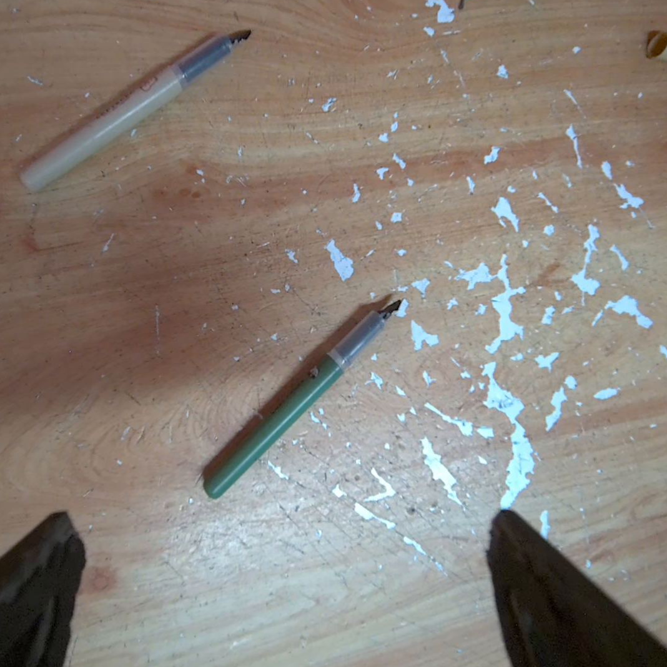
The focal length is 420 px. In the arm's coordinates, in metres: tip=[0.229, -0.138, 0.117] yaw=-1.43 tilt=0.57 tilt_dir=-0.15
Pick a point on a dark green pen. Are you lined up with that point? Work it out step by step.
Dark green pen: at (301, 396)
Spot straight below the gripper: (235, 428)
Error right in the image: about 0.030 m
Error up in the image: about 0.014 m
Image right, in the arm's axes = (cos(yaw), sin(yaw)) = (cos(-1.43), sin(-1.43)) = (0.140, -0.990)
Image up, in the arm's axes = (-sin(yaw), cos(yaw)) = (0.990, 0.140)
Move = error right * image right + error up * image up = 0.030 * (0.140, -0.990) + 0.014 * (0.990, 0.140) = (0.018, -0.028) m
Target = tip + move = (0.229, -0.138) + (0.018, -0.028) = (0.247, -0.166) m
Length of the move = sqrt(0.018^2 + (-0.028)^2) = 0.033 m
Lined up (within 0.02 m)? 0.033 >= 0.02, so no
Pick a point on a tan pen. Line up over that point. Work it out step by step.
Tan pen: at (132, 110)
Spot straight below the gripper: (235, 428)
Error right in the image: about -0.048 m
Error up in the image: about 0.135 m
Image right, in the arm's axes = (cos(yaw), sin(yaw)) = (cos(-1.43), sin(-1.43)) = (0.140, -0.990)
Image up, in the arm's axes = (-sin(yaw), cos(yaw)) = (0.990, 0.140)
Move = error right * image right + error up * image up = -0.048 * (0.140, -0.990) + 0.135 * (0.990, 0.140) = (0.127, 0.066) m
Target = tip + move = (0.229, -0.138) + (0.127, 0.066) = (0.356, -0.072) m
Length of the move = sqrt(0.127^2 + 0.066^2) = 0.143 m
Already lined up (within 0.02 m)? 0.143 >= 0.02, so no
